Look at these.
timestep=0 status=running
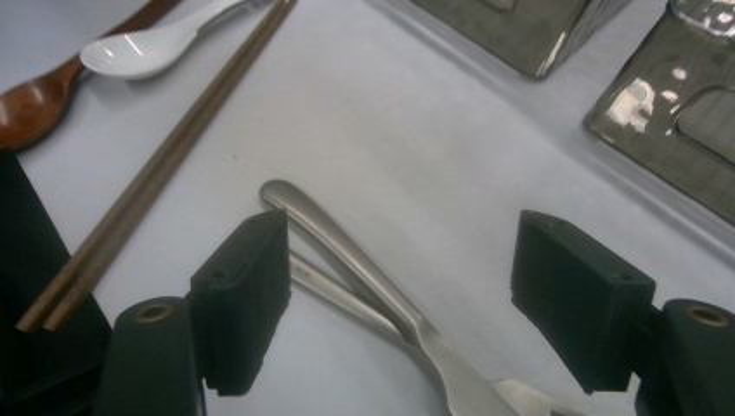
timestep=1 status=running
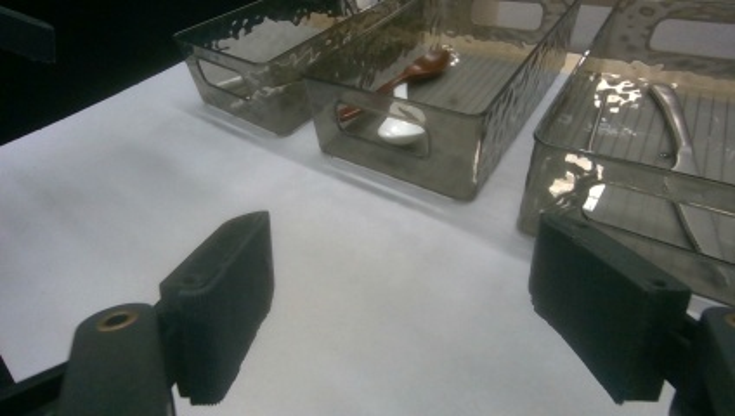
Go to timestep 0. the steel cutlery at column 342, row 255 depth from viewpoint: 19 cm
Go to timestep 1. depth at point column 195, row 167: 36 cm
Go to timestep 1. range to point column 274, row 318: 23 cm
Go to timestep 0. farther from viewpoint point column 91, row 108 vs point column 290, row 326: Point column 91, row 108
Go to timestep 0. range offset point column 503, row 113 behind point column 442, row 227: 3 cm
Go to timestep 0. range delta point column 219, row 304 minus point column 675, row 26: -9 cm
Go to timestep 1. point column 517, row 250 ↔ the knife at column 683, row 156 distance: 16 cm
